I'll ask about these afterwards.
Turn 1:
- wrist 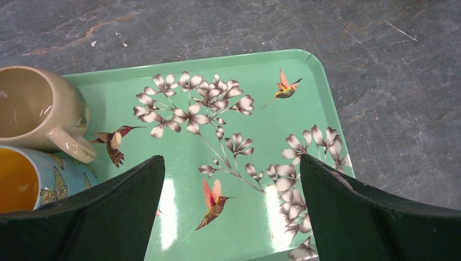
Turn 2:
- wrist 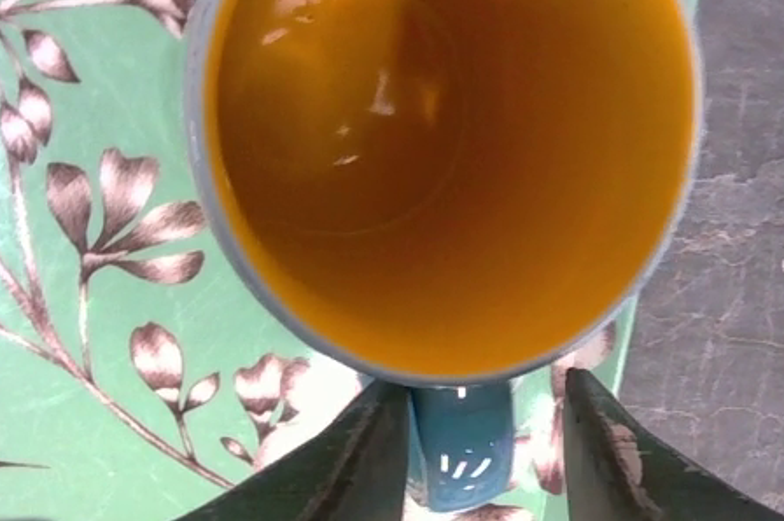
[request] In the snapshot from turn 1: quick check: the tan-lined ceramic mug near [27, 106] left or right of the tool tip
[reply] Left
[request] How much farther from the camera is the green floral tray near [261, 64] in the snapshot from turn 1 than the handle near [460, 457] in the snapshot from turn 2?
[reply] 23.9 cm
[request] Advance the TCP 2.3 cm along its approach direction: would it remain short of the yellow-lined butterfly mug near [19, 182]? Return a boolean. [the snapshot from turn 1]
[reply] True
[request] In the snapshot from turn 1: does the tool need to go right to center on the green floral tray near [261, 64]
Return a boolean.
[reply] True
